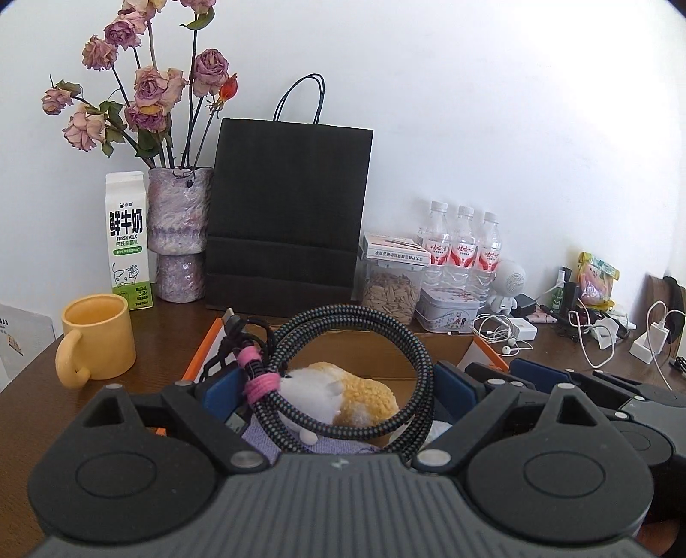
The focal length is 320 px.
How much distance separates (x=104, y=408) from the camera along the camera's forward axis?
7.0cm

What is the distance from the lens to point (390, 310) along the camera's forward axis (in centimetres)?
55.8

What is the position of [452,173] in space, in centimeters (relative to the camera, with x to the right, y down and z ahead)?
(22.9, -23.4, 60.5)

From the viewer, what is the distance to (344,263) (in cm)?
52.7

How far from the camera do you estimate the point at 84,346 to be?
10.65 inches

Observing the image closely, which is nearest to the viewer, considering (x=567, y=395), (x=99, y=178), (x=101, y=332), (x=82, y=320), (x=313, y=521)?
(x=313, y=521)

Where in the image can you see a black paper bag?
(287,215)

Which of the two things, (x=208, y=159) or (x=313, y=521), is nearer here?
(x=313, y=521)

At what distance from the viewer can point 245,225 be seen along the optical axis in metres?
0.501

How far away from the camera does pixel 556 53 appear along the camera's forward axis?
51.0 cm

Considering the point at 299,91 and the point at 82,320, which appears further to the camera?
the point at 299,91

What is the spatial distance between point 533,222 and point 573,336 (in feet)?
0.940

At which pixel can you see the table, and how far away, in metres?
(163, 344), 0.402 metres

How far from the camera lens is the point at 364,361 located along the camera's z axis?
39.0 centimetres

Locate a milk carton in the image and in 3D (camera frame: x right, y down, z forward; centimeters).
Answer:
(127, 241), at (-34.7, -7.4, 43.3)

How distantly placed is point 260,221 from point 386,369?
11.87 inches

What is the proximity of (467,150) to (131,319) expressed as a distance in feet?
2.340

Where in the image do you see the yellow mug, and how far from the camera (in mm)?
(97,337), 279 mm

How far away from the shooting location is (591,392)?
151mm

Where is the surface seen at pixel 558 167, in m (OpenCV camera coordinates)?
(0.530, -0.293, 0.613)

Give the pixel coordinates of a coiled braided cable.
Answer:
(365,369)

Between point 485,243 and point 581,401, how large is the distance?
1.998 ft
